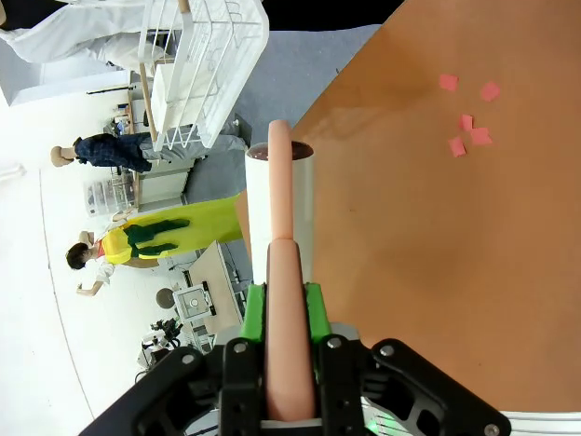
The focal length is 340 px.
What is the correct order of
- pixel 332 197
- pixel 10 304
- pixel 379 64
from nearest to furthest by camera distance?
pixel 379 64 → pixel 332 197 → pixel 10 304

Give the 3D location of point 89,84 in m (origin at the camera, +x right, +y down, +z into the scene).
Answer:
(-2.588, -1.733, 3.566)

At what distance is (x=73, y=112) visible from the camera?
3876 mm

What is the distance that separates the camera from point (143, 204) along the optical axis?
5.887 m

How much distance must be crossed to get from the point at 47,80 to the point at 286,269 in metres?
4.923

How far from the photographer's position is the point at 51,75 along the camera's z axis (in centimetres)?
334.2

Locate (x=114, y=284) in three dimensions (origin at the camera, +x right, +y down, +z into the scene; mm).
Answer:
(-2922, 1092, 4974)

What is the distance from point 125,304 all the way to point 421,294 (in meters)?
5.518

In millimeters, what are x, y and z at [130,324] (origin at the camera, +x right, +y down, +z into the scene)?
(-2632, 1746, 4925)

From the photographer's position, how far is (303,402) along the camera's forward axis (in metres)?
0.092

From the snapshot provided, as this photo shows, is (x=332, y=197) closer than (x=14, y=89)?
Yes

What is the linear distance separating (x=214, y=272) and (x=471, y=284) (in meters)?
1.956

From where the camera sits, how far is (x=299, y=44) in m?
2.272

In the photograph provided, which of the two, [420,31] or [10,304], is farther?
[10,304]

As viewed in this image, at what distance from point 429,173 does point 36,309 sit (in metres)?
5.864

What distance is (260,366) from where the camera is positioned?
0.103 metres

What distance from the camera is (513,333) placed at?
0.349 meters

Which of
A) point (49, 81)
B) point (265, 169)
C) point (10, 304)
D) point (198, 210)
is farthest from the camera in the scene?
point (10, 304)

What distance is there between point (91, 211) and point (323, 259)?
5.549m

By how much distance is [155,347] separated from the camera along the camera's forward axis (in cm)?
95.4

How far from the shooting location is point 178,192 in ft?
19.811

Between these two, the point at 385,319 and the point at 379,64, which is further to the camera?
the point at 385,319

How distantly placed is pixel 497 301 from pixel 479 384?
5.55 inches
